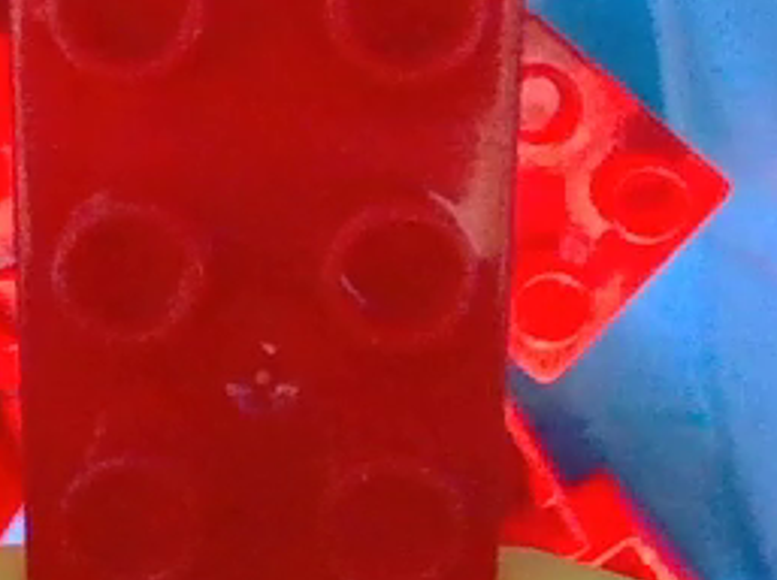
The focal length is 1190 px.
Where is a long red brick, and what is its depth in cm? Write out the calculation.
Location: (267, 339)
Opposite edges: (19, 342), (506, 342)
Size in pixels = 506 − 19 = 487 px
Physical size ≈ 3.1 cm
Depth = focal length × physical size / size in pixels = 1190 × 3.1 / 487 = 7.6 cm
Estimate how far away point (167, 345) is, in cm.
7.5
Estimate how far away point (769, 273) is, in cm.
13.5
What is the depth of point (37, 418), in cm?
7.6
